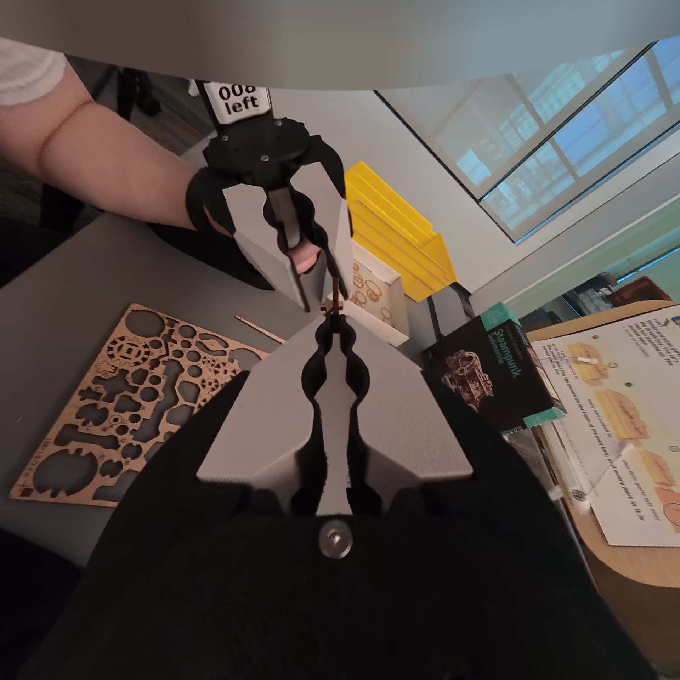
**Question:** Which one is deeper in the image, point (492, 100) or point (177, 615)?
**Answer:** point (492, 100)

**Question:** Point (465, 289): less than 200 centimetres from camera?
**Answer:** no

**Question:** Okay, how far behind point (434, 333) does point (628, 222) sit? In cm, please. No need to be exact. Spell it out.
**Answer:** one hundred eighty-nine centimetres

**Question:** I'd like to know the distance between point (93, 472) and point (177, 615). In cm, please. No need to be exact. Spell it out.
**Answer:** twenty-two centimetres

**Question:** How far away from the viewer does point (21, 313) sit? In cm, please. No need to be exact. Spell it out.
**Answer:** twenty-two centimetres

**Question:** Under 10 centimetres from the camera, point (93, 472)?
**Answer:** no

